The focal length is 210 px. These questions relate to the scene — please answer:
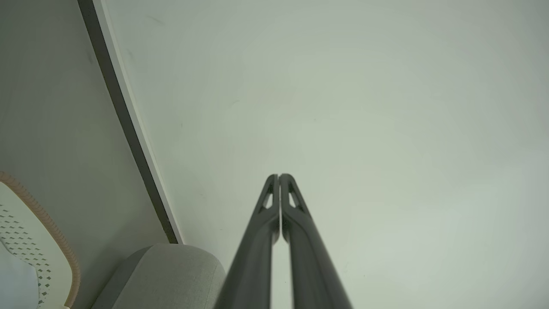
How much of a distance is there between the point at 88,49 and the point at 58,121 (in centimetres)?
21.7

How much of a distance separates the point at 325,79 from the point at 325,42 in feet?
0.30

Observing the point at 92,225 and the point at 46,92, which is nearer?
the point at 46,92

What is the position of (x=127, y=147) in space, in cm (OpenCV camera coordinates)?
(-49.6, -5.2, 68.8)

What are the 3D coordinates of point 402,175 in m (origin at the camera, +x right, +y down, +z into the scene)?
(0.455, 0.044, 0.741)

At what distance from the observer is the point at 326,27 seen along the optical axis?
1.695ft

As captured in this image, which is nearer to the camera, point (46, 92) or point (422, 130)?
point (46, 92)

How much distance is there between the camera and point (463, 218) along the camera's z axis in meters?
0.83

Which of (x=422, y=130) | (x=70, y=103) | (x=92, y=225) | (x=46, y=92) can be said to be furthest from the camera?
(x=422, y=130)

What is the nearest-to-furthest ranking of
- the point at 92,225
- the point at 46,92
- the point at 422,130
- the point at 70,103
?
the point at 46,92, the point at 70,103, the point at 92,225, the point at 422,130

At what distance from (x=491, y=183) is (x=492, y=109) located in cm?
31.3

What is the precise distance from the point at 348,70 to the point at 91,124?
0.72 meters

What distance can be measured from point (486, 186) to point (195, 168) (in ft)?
3.53

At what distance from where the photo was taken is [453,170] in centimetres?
72.2

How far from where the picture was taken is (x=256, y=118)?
0.64 metres

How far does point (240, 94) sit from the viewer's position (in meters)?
0.60

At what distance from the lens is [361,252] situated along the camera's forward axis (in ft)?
3.15

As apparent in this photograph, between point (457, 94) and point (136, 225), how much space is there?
1122 mm

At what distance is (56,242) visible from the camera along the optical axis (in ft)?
1.10

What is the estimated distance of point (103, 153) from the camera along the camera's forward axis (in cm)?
59.4

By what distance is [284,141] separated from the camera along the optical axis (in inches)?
26.79

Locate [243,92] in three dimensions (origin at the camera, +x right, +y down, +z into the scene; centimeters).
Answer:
(-9.2, -20.4, 60.2)

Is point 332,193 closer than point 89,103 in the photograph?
No
